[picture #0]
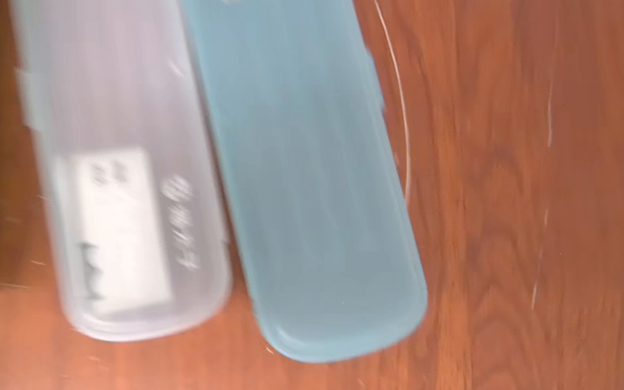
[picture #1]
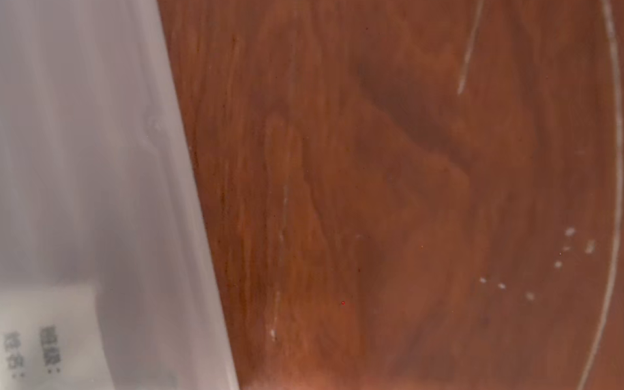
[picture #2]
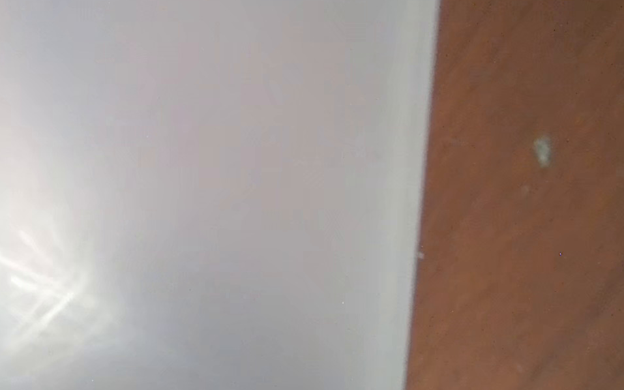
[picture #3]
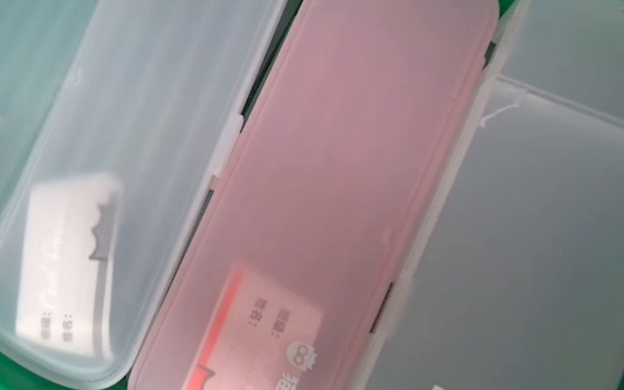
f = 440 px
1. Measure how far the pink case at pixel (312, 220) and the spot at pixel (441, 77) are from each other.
7.4 cm
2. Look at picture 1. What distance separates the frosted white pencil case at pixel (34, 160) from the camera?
9.7 cm
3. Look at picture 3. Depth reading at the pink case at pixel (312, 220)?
18.0 cm
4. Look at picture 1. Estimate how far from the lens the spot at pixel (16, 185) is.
9.5 cm
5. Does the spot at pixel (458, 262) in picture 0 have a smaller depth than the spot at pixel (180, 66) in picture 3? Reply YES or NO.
NO
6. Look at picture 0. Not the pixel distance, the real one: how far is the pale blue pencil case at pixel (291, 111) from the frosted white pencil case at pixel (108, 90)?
8.7 cm
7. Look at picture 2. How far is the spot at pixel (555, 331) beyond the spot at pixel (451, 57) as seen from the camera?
2.1 cm
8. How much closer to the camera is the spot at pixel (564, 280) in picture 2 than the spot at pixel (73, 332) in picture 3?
2.4 cm
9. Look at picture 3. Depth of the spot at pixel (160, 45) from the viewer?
18.5 cm
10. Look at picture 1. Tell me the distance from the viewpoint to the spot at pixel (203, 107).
10.7 cm
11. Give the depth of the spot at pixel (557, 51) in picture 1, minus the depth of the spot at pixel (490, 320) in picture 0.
-11.3 cm
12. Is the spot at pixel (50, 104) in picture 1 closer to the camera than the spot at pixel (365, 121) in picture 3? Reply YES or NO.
YES
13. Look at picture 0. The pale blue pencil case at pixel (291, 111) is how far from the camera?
22.1 cm
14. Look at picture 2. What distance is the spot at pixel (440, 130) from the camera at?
10.9 cm
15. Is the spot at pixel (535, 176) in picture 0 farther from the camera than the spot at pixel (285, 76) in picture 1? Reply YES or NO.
YES
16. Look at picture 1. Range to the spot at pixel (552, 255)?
12.9 cm
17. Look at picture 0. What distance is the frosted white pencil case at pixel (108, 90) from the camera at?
19.3 cm
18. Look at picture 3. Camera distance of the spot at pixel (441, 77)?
20.1 cm
